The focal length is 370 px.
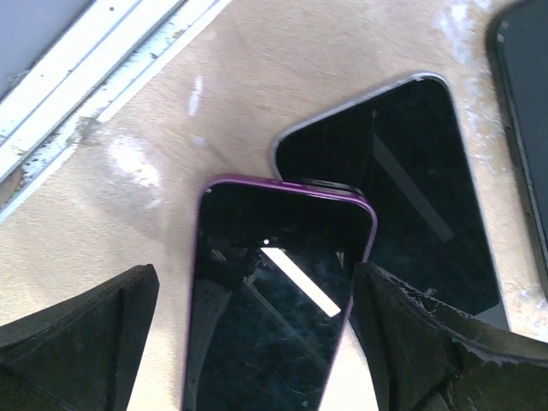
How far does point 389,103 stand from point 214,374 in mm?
151

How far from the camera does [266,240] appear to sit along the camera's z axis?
0.159 metres

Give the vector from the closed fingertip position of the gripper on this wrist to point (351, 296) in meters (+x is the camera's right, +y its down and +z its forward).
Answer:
(0.042, 0.014, 0.015)

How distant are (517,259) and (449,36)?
109mm

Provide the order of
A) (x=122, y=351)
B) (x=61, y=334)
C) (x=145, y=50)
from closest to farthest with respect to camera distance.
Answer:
(x=61, y=334) < (x=122, y=351) < (x=145, y=50)

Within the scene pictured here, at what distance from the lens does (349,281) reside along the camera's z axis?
16.4cm

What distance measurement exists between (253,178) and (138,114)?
5.0 cm

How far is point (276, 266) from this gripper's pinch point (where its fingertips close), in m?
0.017

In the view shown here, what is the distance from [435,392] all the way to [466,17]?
0.125 meters

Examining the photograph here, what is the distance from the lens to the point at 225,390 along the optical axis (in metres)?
0.187

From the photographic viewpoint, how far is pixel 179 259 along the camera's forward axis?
16.6 centimetres

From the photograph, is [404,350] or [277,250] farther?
[277,250]

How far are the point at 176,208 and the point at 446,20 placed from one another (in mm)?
126

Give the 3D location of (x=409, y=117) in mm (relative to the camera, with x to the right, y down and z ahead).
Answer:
(50, -32, 135)

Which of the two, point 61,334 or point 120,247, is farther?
point 120,247

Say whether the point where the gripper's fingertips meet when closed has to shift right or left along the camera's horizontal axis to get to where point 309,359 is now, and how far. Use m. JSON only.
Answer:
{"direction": "right", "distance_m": 0.025}

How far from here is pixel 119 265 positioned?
166 millimetres

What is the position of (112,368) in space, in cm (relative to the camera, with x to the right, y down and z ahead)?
(-4.7, 4.7, 10.6)

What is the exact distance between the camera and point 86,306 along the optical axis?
0.311 feet

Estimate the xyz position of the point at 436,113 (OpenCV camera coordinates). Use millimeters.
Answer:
(60, -34, 135)

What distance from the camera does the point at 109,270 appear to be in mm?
167

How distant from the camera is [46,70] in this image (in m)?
0.137

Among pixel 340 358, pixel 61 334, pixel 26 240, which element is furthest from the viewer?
pixel 340 358

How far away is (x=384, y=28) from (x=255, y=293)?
0.393ft

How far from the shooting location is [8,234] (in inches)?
6.26

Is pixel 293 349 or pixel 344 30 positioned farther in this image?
pixel 293 349

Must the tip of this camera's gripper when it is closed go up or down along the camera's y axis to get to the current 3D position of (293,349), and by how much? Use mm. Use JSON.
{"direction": "down", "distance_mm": 43}
